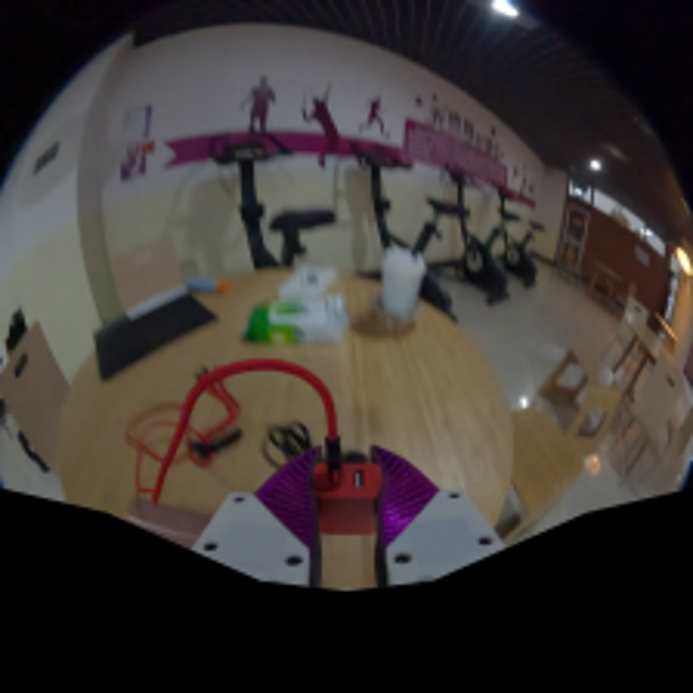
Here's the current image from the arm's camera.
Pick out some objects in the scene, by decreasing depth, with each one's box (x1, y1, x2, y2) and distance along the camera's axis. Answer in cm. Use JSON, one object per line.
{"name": "exercise bike", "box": [504, 220, 544, 288], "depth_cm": 347.2}
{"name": "exercise bike", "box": [433, 167, 510, 303], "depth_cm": 297.3}
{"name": "exercise bike", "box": [353, 145, 458, 322], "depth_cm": 207.5}
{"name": "exercise bike", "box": [210, 133, 334, 269], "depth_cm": 100.7}
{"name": "wooden chair", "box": [495, 405, 582, 544], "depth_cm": 64.7}
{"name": "green wet wipes package", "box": [244, 294, 350, 343], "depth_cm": 52.0}
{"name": "white plastic bottle", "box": [381, 248, 427, 319], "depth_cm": 50.6}

